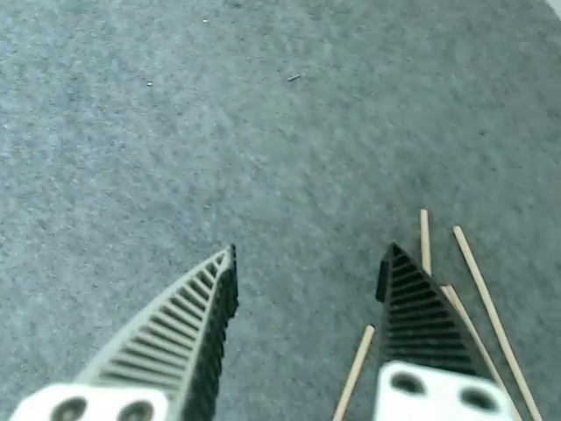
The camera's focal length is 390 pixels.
- How far away does the surface at (479, 174) sit from the point where this was shot? No need to be exact.
- 33 cm.
- distance camera the surface at (446, 240)
No need to be exact.
- 31 cm.
- Can you tell how far the surface at (114, 238) is from the camera? No need to be exact.
- 29 cm.
- camera to the surface at (348, 24) distance pls
No need to be exact.
- 34 cm.
